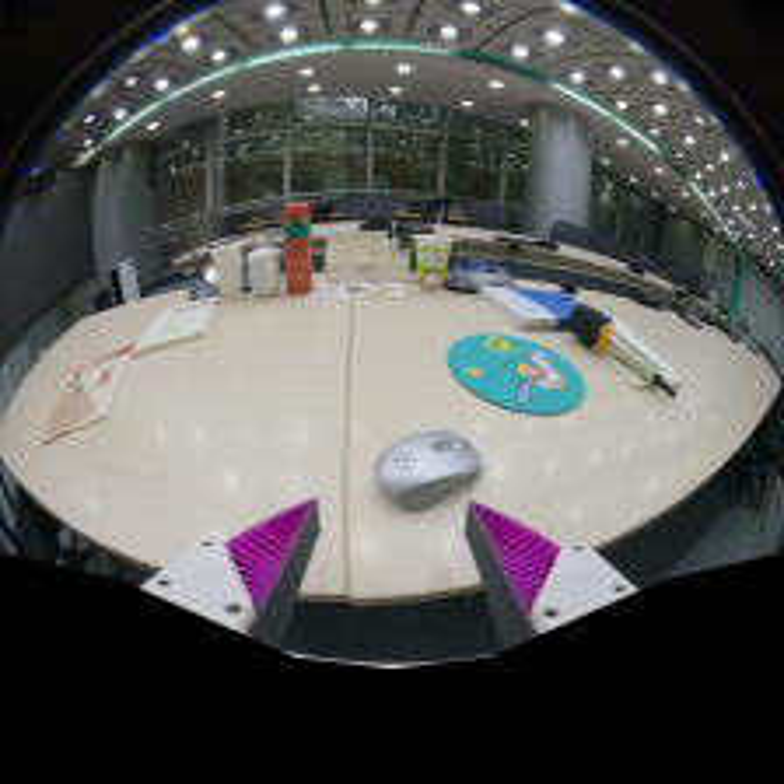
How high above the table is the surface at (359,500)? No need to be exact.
It's 0 in up.
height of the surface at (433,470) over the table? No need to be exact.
Its height is 1 in.
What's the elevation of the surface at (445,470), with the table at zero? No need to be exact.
Its height is 1 in.
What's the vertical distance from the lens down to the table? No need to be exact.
It's 9 in up.
